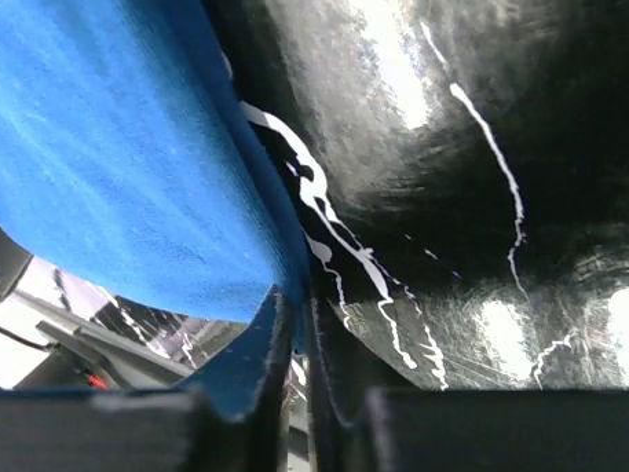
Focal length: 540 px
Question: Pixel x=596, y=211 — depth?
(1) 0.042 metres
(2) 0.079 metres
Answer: 2

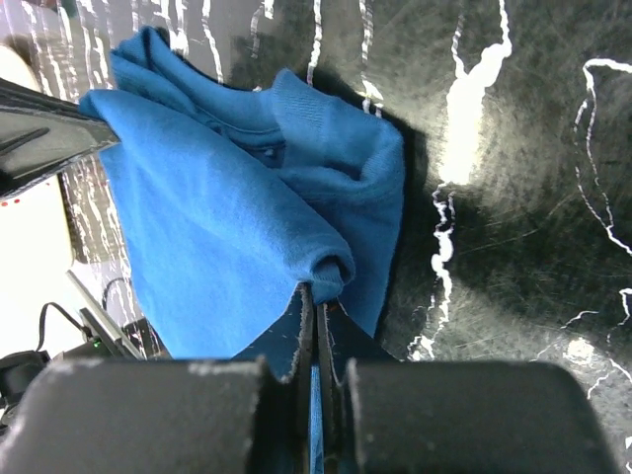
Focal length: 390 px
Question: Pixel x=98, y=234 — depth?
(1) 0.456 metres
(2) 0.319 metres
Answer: 1

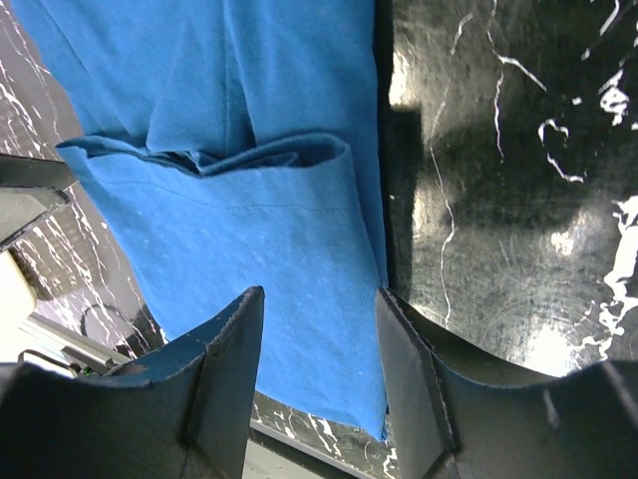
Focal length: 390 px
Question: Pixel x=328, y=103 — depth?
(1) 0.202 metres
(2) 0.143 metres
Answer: 2

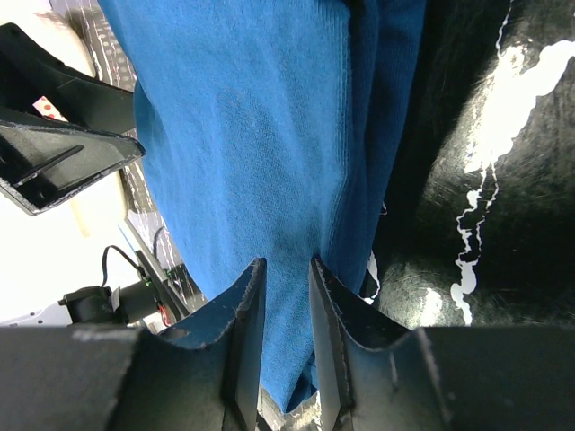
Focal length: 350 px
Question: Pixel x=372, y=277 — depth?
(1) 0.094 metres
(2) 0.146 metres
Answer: 2

